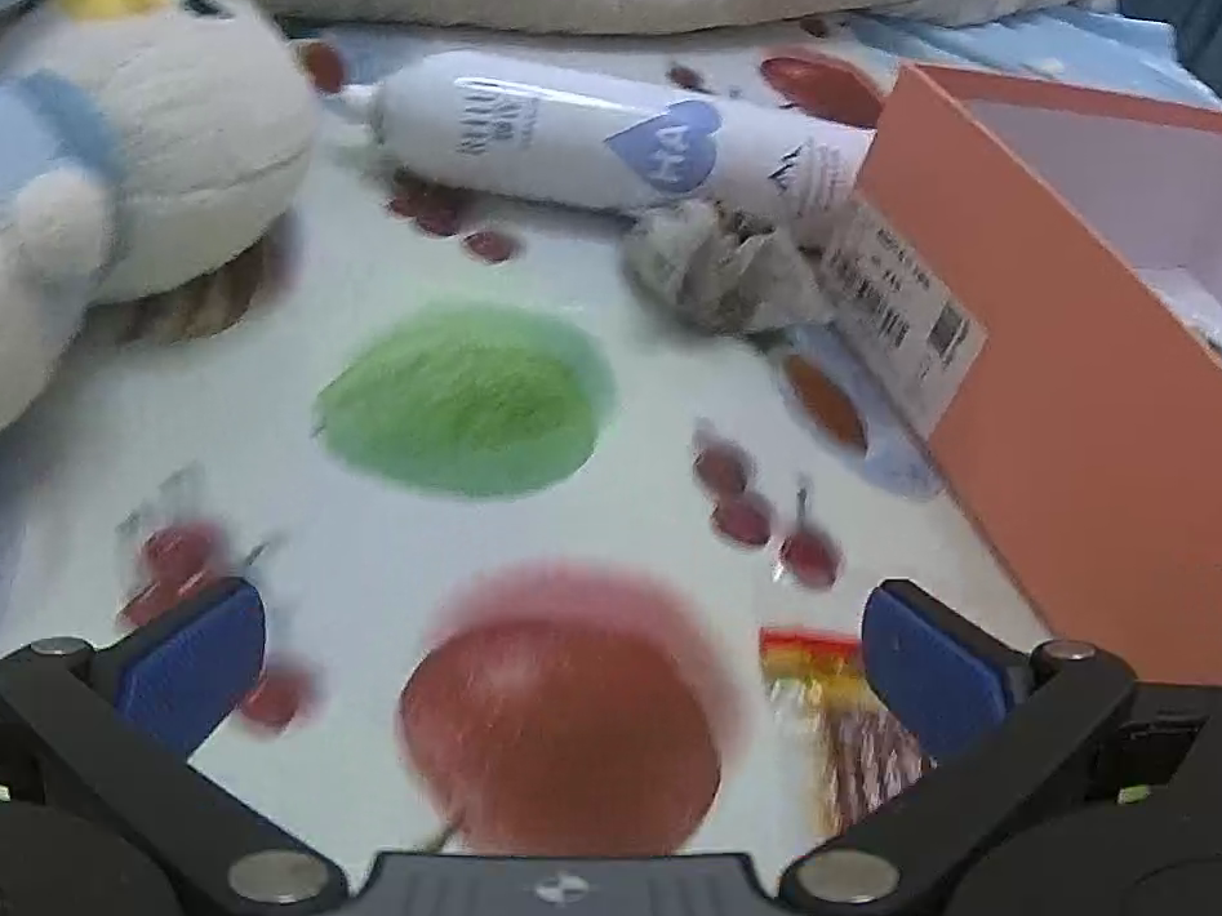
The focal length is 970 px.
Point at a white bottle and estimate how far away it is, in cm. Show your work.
Pixel: (608, 137)
Opposite edges: (589, 211), (615, 77)
Apparent size = sqrt((615 - 589)^2 + (211 - 77)^2) = 136 px
Physical size ≈ 5.8 cm
Depth = focal length * physical size / apparent size = 970 * 5.8 / 136 = 41.4 cm
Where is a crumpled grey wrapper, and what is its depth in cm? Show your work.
Pixel: (724, 266)
Opposite edges: (621, 247), (824, 302)
Apparent size = sqrt((824 - 621)^2 + (302 - 247)^2) = 210 px
Physical size ≈ 8.4 cm
Depth = focal length * physical size / apparent size = 970 * 8.4 / 210 = 38.8 cm
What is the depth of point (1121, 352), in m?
0.27
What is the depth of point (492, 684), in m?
0.25
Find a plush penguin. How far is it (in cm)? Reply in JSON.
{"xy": [27, 227], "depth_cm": 22.0}
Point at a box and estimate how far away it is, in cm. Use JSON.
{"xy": [1150, 447], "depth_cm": 26.0}
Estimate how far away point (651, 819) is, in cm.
23.3
